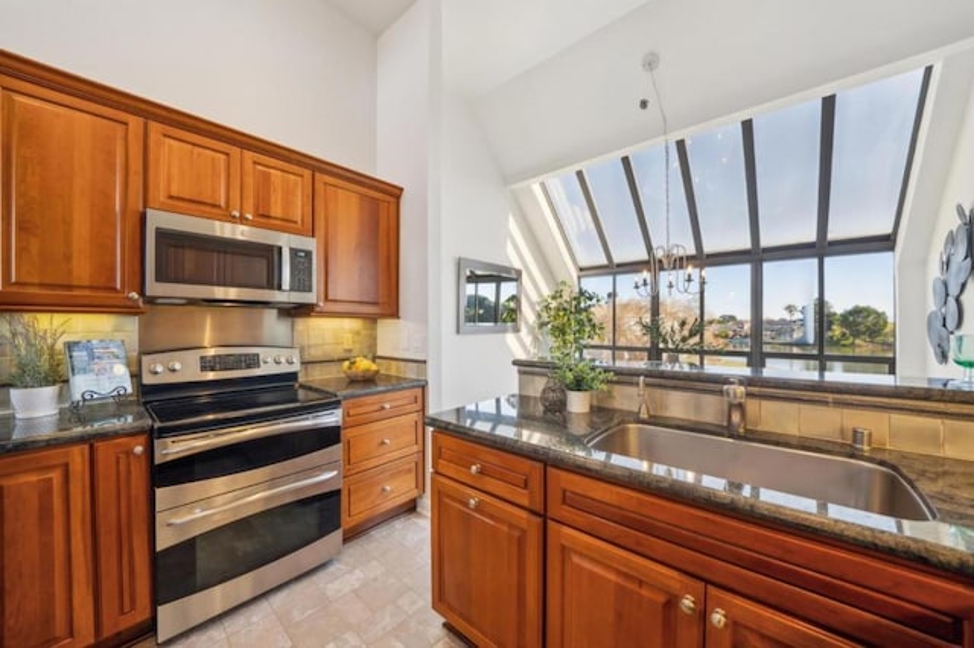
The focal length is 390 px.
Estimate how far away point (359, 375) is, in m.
2.742
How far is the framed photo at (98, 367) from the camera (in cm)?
187.2
